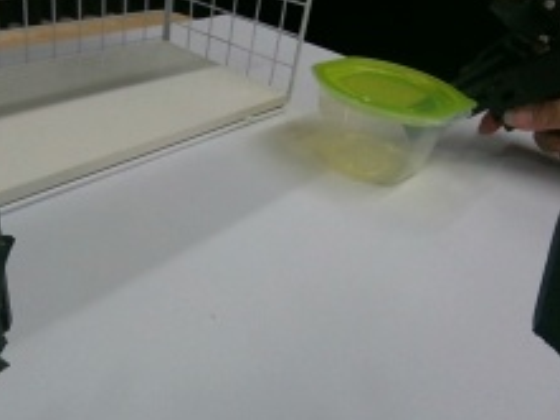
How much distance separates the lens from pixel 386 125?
0.39 m

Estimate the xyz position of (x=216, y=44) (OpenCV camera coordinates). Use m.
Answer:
(-0.066, -0.170, 0.556)

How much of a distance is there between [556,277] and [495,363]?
0.654 feet

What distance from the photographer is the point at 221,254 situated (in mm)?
296

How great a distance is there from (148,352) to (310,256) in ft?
0.38

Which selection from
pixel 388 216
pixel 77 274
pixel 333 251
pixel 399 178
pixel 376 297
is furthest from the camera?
pixel 399 178

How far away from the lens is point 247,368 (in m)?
0.23

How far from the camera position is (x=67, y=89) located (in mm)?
396

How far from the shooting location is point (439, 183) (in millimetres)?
421

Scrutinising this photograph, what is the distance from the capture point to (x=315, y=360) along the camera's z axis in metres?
0.25

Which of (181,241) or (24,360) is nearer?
(24,360)

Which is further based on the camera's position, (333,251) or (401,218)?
(401,218)

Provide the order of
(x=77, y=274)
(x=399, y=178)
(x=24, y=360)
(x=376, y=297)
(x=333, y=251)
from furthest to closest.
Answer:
(x=399, y=178) > (x=333, y=251) > (x=376, y=297) > (x=77, y=274) > (x=24, y=360)

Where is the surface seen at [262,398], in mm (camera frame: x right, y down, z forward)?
(-8, 76, 222)

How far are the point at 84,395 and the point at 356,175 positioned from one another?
258 mm

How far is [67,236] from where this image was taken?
0.28 m

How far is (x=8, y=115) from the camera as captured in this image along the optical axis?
1.134ft

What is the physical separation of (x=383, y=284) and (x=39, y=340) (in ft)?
0.58

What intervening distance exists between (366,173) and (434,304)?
135 mm

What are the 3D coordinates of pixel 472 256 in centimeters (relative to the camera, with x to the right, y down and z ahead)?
(11.5, 2.8, 34.6)

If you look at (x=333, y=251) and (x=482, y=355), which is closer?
(x=482, y=355)

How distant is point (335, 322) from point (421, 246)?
0.10 meters

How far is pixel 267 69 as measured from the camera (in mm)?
536
